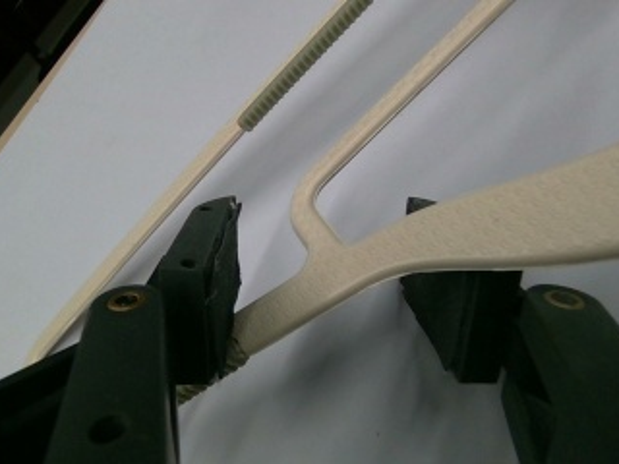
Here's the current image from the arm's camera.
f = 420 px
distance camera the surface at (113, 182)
20.7 centimetres
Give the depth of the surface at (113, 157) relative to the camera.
21.9 centimetres
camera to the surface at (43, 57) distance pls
85.1 centimetres
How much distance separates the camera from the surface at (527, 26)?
13.3 centimetres
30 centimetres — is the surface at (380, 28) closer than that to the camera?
Yep
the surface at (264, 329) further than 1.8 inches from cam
Yep
